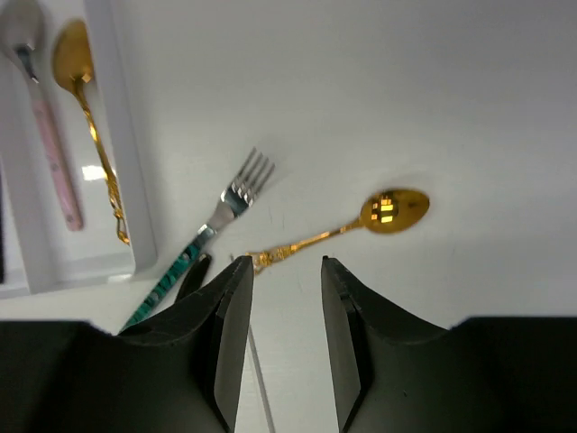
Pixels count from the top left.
**Question:** After an up-down flip of the picture, where would the gold spoon at (73,68) sit relative to the fork at (239,196): right or left?
**Answer:** Left

**Question:** Taking x as the pixel column, increasing rightward, which object would argmin over x return: the fork at (239,196) or the gold spoon at (73,68)?
**Answer:** The gold spoon

**Question:** Suppose the image is rotated 180 degrees. Which of the fork at (239,196) or the gold spoon at (73,68) would end up nearer the top edge?
**Answer:** The fork

**Question:** When handing tools across in bottom-to-top image order, which of the gold spoon at (73,68) or the fork at (239,196) passes over last?
**Answer:** The gold spoon

